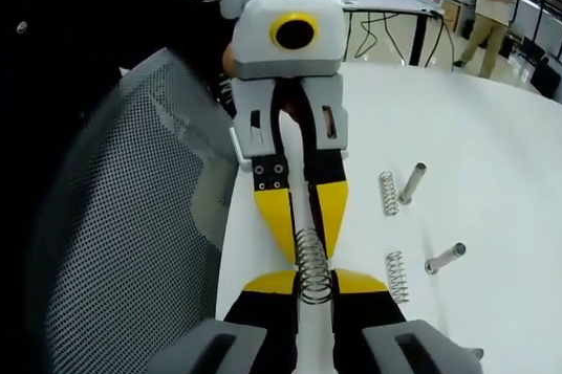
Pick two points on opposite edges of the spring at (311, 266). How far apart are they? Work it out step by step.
Real size ≈ 1.8 cm
Endpoints: (297, 268), (328, 264)
Apparent size = √((328 − 297)² + (268 − 264)²) = 31 px
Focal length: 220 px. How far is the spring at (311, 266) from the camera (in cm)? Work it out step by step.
Distance = focal length × real size ÷ apparent size = 220 × 1.8 ÷ 31 = 12.8 cm
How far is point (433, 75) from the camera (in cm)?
43.0
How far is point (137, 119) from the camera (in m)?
0.170
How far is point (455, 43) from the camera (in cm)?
260.2
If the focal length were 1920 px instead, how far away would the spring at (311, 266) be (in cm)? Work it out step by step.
Distance = focal length × real size ÷ apparent size = 1920 × 1.8 ÷ 31 = 111.5 cm
